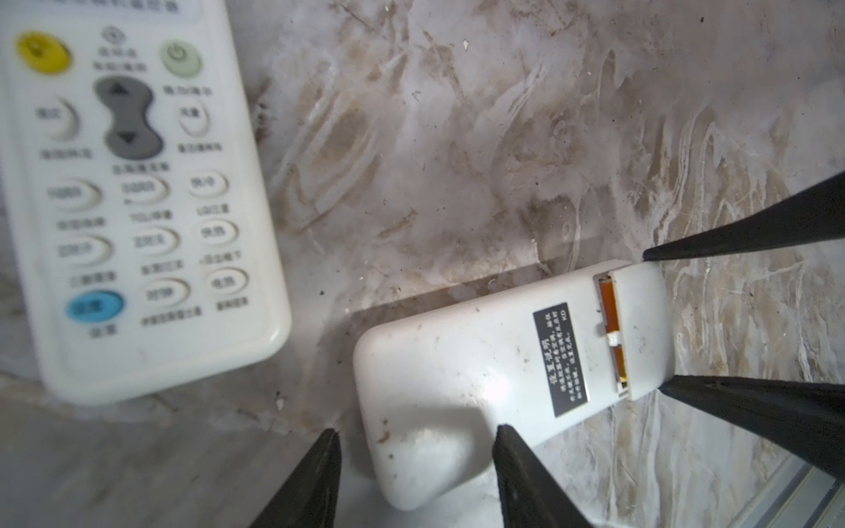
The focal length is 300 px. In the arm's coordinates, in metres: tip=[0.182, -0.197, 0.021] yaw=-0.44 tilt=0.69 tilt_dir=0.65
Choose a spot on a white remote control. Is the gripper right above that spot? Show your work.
White remote control: pixel (480, 379)
Where the gripper would land: (414, 449)
Offset right in the image: about 0.022 m
Offset up in the image: about 0.018 m
Image right, in the arm's axes = (cos(yaw), sin(yaw)) = (cos(-0.44), sin(-0.44)) = (0.905, -0.426)
Image up, in the arm's axes = (-sin(yaw), cos(yaw)) = (0.426, 0.905)
Move = offset right * image right + offset up * image up = 0.022 * (0.905, -0.426) + 0.018 * (0.426, 0.905) = (0.028, 0.007) m
New position = tip + move = (0.182, -0.197) + (0.028, 0.007) = (0.210, -0.190) m
Length of the move = sqrt(0.028^2 + 0.007^2) = 0.029 m
Lined up (within 0.02 m)? 0.029 >= 0.02, so no
